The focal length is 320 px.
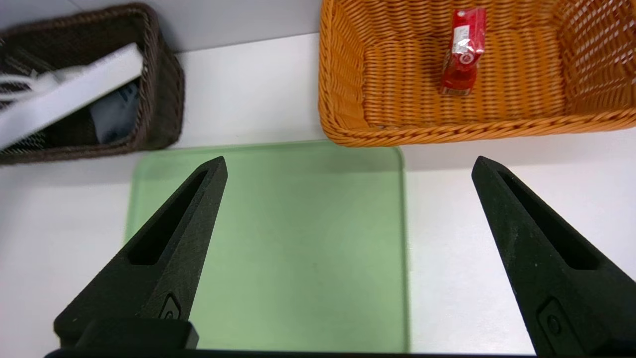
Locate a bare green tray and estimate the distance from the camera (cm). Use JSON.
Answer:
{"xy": [298, 238], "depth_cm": 39.8}

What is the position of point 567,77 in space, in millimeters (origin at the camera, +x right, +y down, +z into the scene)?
(271, -114, 351)

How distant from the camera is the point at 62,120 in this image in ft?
1.716

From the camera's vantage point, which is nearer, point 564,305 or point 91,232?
point 564,305

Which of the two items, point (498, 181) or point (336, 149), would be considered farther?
point (336, 149)

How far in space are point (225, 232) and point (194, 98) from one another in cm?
21.3

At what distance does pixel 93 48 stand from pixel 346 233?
1.497ft

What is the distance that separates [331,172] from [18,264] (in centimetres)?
51.3

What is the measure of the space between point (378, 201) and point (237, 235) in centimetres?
18.7

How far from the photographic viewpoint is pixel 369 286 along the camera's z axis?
0.367 meters

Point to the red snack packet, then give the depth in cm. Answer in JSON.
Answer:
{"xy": [462, 49], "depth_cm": 29.6}

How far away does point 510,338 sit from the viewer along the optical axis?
325 mm

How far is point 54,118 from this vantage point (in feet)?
1.386

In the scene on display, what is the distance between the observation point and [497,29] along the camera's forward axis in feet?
1.260

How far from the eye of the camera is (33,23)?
1.445 feet

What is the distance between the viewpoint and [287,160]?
424 millimetres

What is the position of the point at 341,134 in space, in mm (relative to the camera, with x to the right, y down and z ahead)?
(21, -46, 325)

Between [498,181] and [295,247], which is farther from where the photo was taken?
[295,247]

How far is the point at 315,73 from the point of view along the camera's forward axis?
0.446 meters
